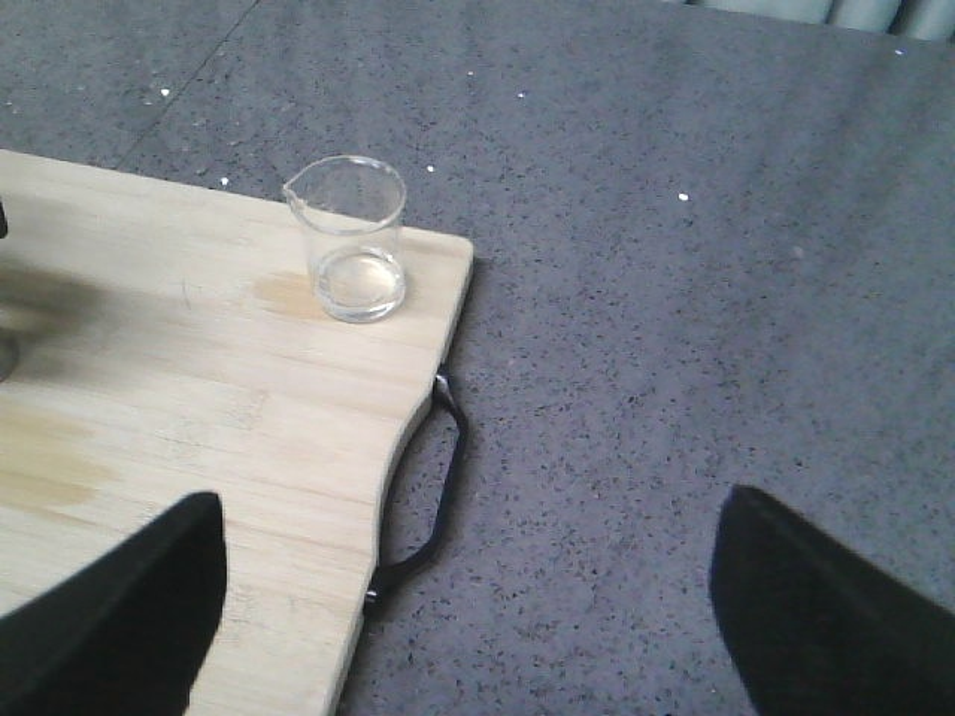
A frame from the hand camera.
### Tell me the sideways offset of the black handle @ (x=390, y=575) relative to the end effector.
3.3 cm to the left

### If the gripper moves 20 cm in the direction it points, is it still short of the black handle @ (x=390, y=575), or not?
nope

